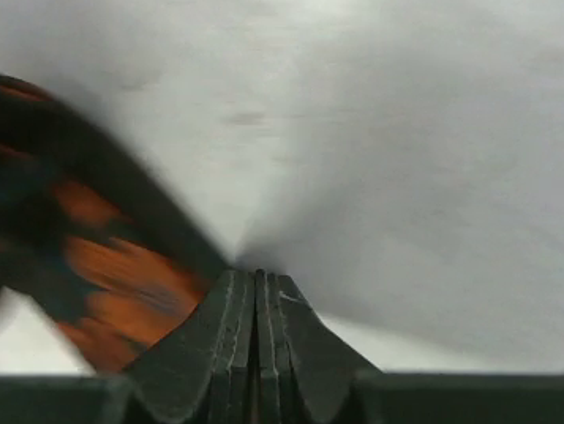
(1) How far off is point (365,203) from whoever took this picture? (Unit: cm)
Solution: That's 13.0 cm.
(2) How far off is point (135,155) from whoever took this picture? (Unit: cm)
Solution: That's 14.4 cm.
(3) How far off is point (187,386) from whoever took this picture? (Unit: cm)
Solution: That's 7.6 cm.
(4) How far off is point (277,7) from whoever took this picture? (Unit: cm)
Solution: That's 11.2 cm.
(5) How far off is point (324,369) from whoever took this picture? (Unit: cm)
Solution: That's 8.4 cm.
